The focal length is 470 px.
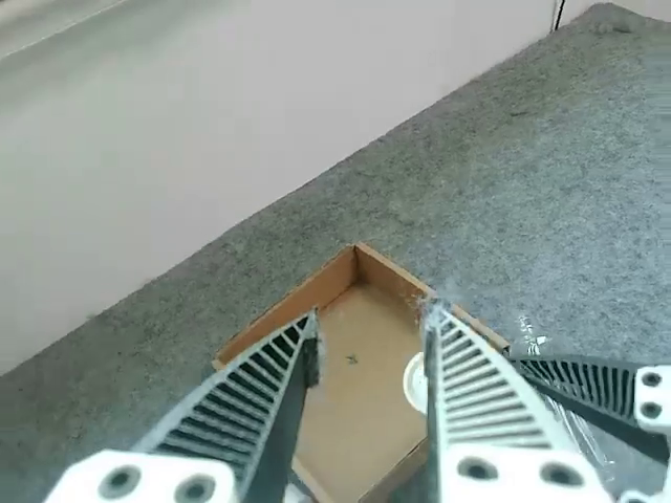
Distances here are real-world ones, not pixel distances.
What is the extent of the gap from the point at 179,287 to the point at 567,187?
0.385m

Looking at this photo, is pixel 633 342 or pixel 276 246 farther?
pixel 276 246

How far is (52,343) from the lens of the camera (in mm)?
471

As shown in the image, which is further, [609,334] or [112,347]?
[112,347]

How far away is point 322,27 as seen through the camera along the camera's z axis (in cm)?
45.2

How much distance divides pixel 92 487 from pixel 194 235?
1.453 ft

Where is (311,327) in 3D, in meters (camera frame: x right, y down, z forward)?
(-0.006, 0.020, 0.125)

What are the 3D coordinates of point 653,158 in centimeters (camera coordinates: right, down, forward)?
(29.2, -8.4, 43.4)

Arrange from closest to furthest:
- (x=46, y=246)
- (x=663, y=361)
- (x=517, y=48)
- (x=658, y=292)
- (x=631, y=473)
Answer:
(x=631, y=473), (x=663, y=361), (x=658, y=292), (x=46, y=246), (x=517, y=48)

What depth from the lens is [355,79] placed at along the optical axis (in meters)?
0.503

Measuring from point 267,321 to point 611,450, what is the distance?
0.248 m

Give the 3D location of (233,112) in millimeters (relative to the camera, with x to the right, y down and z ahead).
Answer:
(-96, -130, 448)

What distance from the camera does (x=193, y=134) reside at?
44.0cm

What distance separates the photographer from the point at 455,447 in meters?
0.080

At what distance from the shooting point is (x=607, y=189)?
16.73 inches

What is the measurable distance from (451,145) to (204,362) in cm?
33.9

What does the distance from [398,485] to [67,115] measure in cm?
36.6

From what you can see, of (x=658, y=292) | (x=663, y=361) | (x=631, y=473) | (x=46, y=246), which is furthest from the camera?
(x=46, y=246)

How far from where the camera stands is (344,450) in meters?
0.329

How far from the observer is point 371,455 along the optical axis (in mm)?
322

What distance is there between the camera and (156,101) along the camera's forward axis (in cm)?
40.7

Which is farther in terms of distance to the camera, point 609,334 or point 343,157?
point 343,157

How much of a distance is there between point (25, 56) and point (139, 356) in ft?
0.846
